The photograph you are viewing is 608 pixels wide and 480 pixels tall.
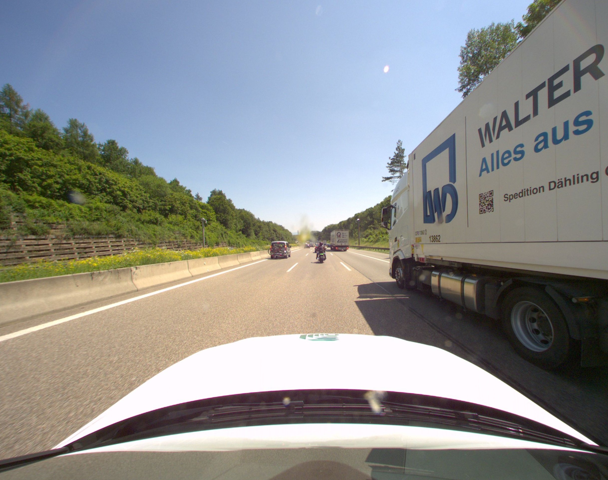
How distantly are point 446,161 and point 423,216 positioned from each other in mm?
1473

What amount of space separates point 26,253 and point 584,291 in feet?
126

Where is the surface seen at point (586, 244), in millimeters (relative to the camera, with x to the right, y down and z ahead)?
(2706, 47, 2174)

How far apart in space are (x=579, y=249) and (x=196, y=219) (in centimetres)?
7869

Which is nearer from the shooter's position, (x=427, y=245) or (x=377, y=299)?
(x=427, y=245)

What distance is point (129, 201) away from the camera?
45605 millimetres

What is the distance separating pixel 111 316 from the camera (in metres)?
5.51

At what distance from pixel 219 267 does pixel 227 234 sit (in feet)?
226

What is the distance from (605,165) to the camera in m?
2.02

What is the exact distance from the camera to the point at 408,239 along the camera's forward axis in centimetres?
685

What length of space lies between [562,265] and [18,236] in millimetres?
38258

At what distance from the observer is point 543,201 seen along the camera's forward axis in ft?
8.53

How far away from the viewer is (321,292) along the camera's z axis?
292 inches

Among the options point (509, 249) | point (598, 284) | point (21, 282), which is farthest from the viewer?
point (21, 282)

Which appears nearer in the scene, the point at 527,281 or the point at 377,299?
the point at 527,281

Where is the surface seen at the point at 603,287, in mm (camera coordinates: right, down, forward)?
(3032, 482, 2291)

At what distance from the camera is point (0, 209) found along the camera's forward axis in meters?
24.4

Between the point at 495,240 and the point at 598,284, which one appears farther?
the point at 495,240

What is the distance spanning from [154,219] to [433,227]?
5197 centimetres

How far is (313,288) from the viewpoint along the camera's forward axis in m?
8.25

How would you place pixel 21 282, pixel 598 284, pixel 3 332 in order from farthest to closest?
1. pixel 21 282
2. pixel 3 332
3. pixel 598 284

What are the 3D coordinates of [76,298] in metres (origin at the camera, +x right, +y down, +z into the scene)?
(-5.83, 1.49, 6.52)

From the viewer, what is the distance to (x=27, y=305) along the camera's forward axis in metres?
5.52
